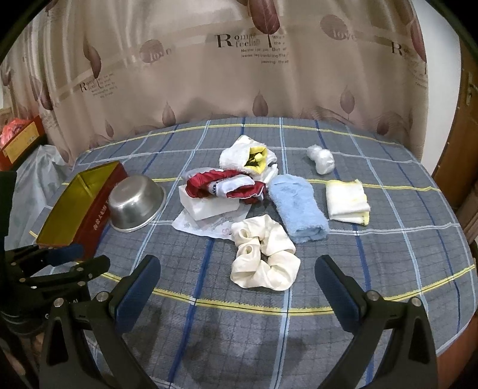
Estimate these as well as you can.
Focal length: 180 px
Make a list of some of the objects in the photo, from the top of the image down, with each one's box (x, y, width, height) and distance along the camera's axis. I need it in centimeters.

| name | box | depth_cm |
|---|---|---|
| white folded cloth | [219, 135, 58, 40] | 26.7 |
| white tissue pack | [307, 145, 28, 30] | 30.2 |
| white folded cloth | [251, 164, 27, 23] | 31.0 |
| red and gray cloth | [182, 167, 84, 37] | 21.6 |
| blue folded towel | [268, 174, 62, 69] | 25.2 |
| metal bowl | [108, 175, 58, 57] | 27.0 |
| white folded cloth | [326, 180, 44, 46] | 24.2 |
| white tissue pack | [179, 185, 61, 36] | 23.0 |
| white folded cloth | [231, 215, 69, 76] | 22.0 |

